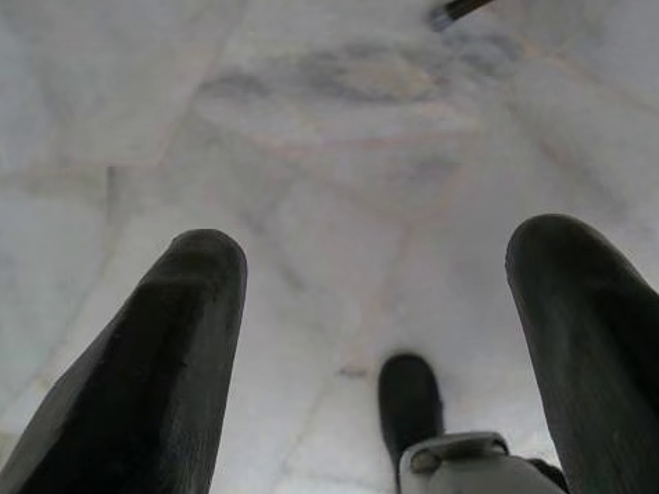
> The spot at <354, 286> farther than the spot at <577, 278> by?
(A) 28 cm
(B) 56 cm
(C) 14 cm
(B)
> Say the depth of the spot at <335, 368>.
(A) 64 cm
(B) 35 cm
(A)
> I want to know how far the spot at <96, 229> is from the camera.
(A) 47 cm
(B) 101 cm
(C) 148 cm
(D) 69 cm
(D)
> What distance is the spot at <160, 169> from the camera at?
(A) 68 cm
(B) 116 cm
(A)
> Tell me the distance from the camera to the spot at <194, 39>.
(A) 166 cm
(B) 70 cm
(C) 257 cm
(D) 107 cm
(B)
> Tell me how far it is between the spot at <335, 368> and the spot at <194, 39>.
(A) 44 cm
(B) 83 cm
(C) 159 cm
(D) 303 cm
(A)
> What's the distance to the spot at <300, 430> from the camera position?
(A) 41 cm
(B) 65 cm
(B)
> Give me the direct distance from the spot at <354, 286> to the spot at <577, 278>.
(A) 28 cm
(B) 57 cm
(B)
